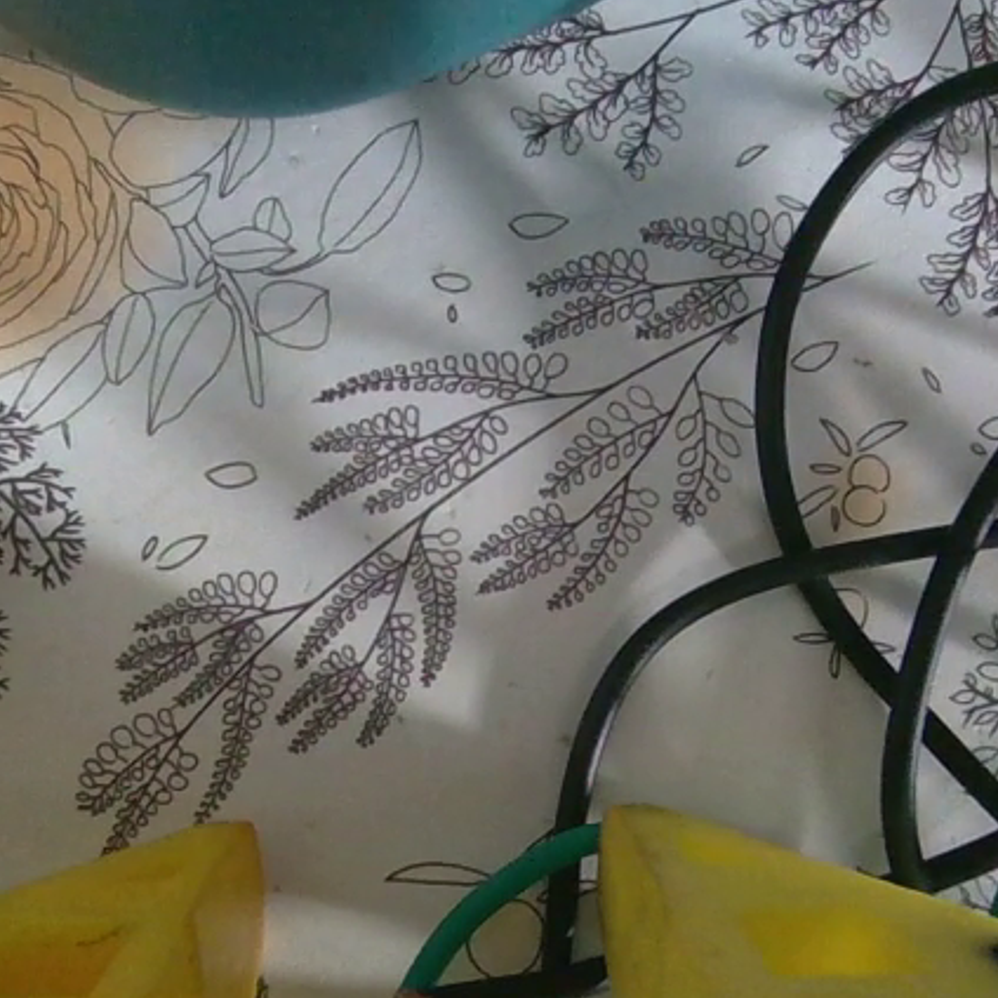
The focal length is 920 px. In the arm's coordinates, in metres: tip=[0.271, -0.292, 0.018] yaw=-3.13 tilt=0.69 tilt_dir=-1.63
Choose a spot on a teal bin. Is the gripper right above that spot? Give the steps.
Teal bin: pixel (194, 34)
Spot straight below the gripper: (428, 856)
Offset right in the picture ≈ -0.023 m
Offset up in the picture ≈ 0.077 m
Picture right, in the arm's axes = (cos(yaw), sin(yaw)) = (cos(-3.13), sin(-3.13)) = (-1.000, -0.012)
Picture up, in the arm's axes = (-sin(yaw), cos(yaw)) = (0.012, -1.000)
Move = offset right × picture right + offset up × picture up = -0.023 × (-1.000, -0.012) + 0.077 × (0.012, -1.000) = (0.024, -0.077) m
New position = tip + move = (0.271, -0.292) + (0.024, -0.077) = (0.295, -0.369) m
Distance to move = √(0.024² + (-0.077)²) = 0.081 m
Lined up (within 0.02 m)? 0.081 ≥ 0.02, so no
